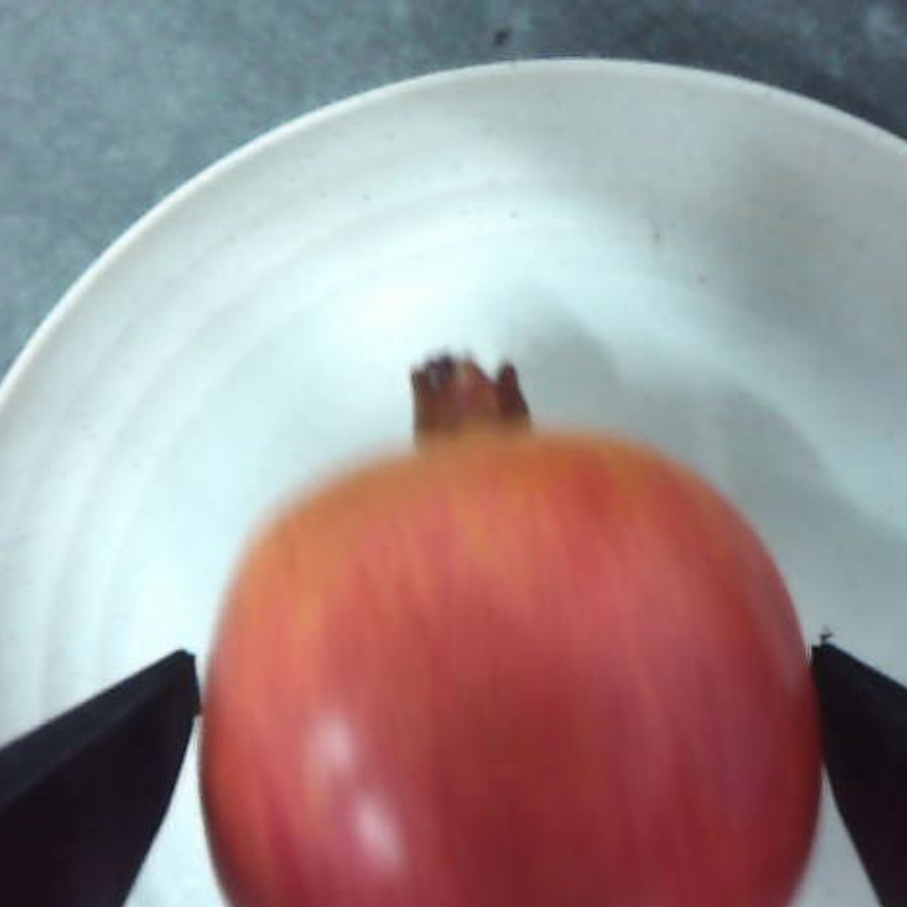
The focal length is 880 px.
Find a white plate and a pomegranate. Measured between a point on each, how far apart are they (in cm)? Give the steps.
White plate: at (718, 272), depth: about 15.2 cm
Pomegranate: at (512, 707), depth: about 8.0 cm
Difference in the image plane: about 6.6 cm
Depth difference = 15.2 - 8.0 = 7.2 cm
Distance = sqrt(difference in the image plane^2 + depth difference^2) = sqrt(6.6^2 + 7.2^2) = 9.8 cm
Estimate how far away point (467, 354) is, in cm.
15.9
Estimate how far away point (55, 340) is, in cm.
14.6
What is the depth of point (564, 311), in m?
0.16
